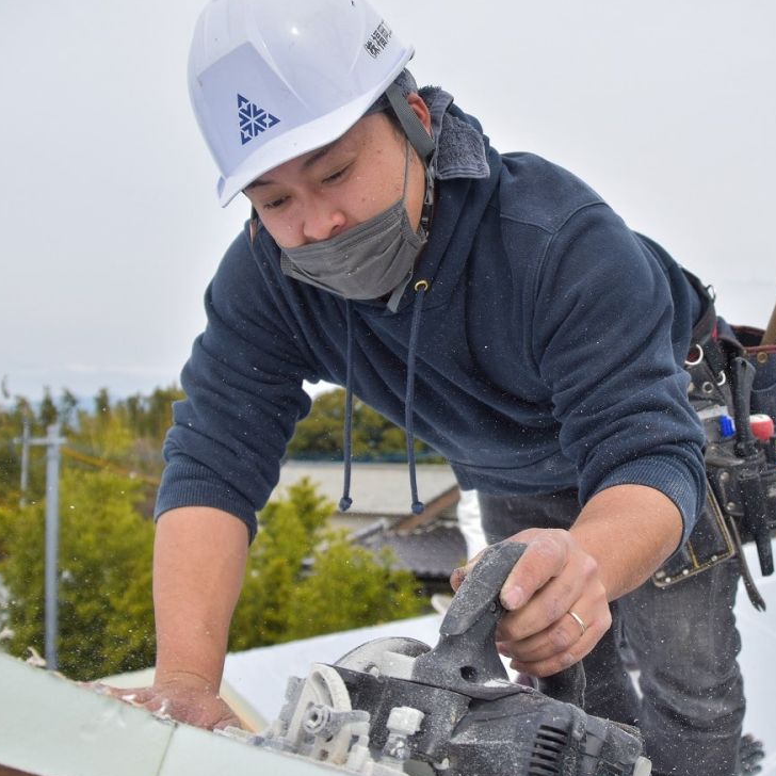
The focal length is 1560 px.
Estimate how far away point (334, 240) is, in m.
1.554
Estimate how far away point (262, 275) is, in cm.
176.7
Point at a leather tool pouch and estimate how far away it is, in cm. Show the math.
Position in the image: (723, 455)
Opposite edges: (745, 327), (754, 603)
Span in the image = √((754 − 745)² + (603 − 327)²) = 276 px
Actual span ≈ 36.5 cm
Depth = focal length × actual span / span in the image = 1560 × 36.5 / 276 = 206.3 cm
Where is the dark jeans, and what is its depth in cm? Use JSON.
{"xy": [667, 673], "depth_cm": 194.2}
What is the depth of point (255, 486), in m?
1.788
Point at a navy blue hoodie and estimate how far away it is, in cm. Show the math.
Position in the image: (480, 350)
Opposite edges: (184, 381), (694, 320)
Span in the image = √((694 − 184)² + (381 − 320)²) = 514 px
Actual span ≈ 55.4 cm
Depth = focal length × actual span / span in the image = 1560 × 55.4 / 514 = 168.1 cm
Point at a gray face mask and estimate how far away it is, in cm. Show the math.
Position in the image: (364, 253)
Opposite edges: (303, 283), (430, 201)
Span in the image = √((430 − 303)² + (283 − 201)²) = 151 px
Actual span ≈ 15.3 cm
Depth = focal length × actual span / span in the image = 1560 × 15.3 / 151 = 158.1 cm
